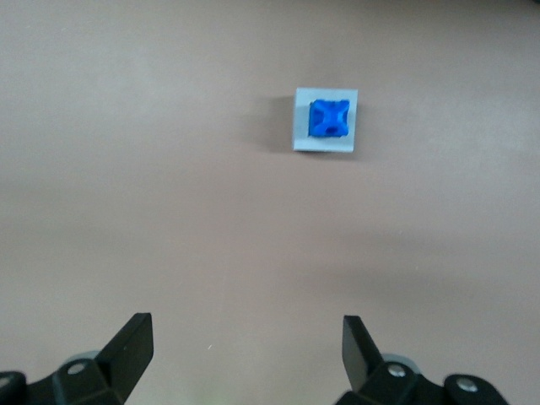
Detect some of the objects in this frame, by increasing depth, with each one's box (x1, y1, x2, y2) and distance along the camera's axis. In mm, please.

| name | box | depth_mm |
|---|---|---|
| blue plastic cube | [309, 100, 350, 138] | 468 |
| light blue square block | [292, 88, 358, 153] | 486 |

